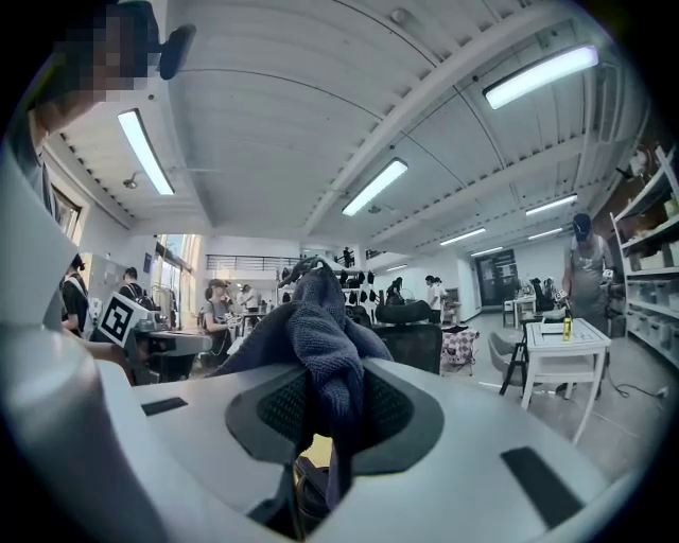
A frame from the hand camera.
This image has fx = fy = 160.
The range from the camera to pixel (243, 193) is 2.1 metres.
The distance of pixel (396, 314) from pixel (199, 210) is about 3.1 metres.
In this image, the depth of pixel (199, 210) is roughly 2.0 metres.
Measured from the camera, pixel (456, 212) is 3.0 metres away.
